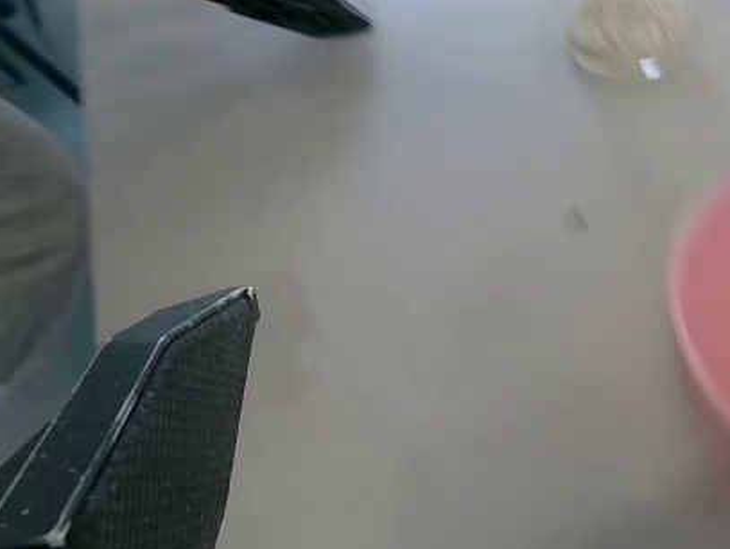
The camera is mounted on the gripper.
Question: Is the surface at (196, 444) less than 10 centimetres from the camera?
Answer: Yes

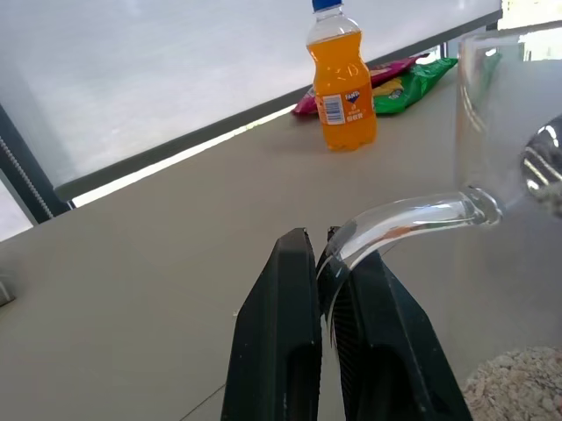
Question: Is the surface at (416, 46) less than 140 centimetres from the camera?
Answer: Yes

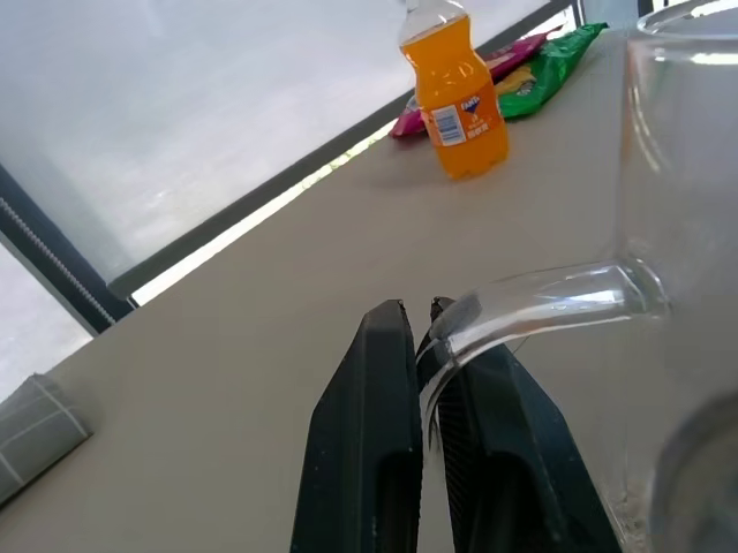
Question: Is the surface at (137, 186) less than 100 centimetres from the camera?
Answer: Yes

